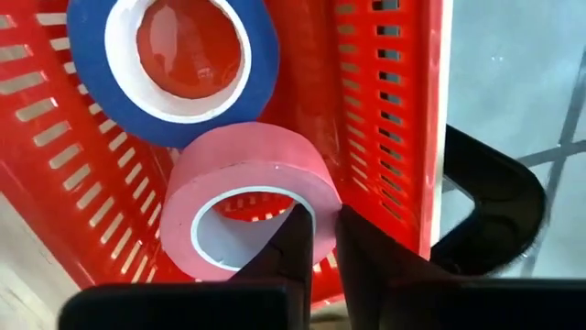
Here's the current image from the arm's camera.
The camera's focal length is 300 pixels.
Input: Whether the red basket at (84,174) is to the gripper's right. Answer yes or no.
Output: no
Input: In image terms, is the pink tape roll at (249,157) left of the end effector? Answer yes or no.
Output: yes
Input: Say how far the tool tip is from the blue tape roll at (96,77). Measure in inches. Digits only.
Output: 3.4
